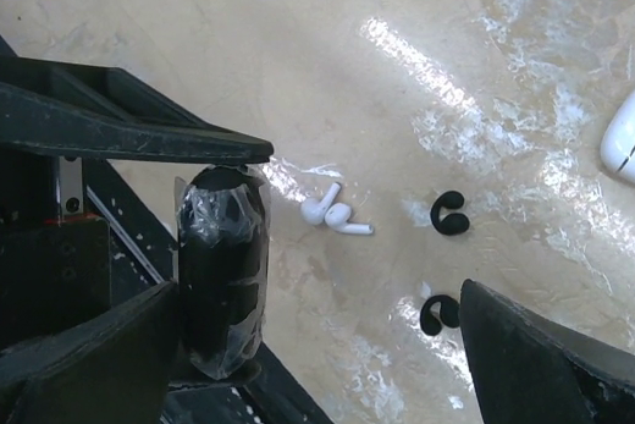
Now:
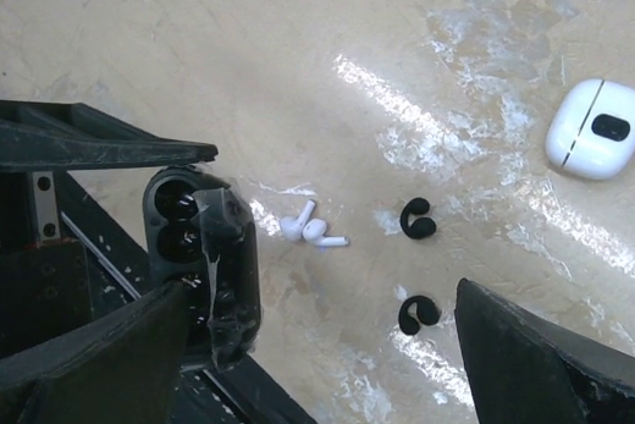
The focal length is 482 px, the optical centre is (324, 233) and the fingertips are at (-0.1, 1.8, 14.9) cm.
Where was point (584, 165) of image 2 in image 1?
out of view
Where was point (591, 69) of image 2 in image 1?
out of view
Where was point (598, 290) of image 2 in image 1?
out of view
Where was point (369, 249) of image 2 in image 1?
[394, 241]
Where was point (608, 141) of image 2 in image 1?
out of view
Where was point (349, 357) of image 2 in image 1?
[364, 350]
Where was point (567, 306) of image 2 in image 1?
[603, 321]
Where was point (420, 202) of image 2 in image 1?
[454, 195]
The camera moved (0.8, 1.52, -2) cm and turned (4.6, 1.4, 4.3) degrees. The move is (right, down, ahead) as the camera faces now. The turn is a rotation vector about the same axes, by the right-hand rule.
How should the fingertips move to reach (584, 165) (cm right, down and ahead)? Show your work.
Same point in image 1: out of view, so can't triangulate
Depth by eye ~ 26.5 cm
Right of the camera = (x - centre x) * depth / focal length = (584 - 324) * 26.5 / 482 = 14.3 cm
Down from the camera = (y - centre y) * depth / focal length = (165 - 233) * 26.5 / 482 = -3.7 cm
Offset = (right, down, depth) - fingertips = (14.3, -3.7, 26.5) - (-0.1, 1.8, 14.9) = (14.4, -5.5, 11.6) cm
Between the fingers? no
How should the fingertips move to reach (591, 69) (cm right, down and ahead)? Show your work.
Same point in image 1: out of view, so can't triangulate
Depth by eye ~ 28.3 cm
Right of the camera ~ 15.9 cm
Down from the camera ~ -9.8 cm
Offset = (right, down, depth) - fingertips = (15.9, -9.8, 28.3) - (-0.1, 1.8, 14.9) = (16.0, -11.6, 13.4) cm
Between the fingers? no
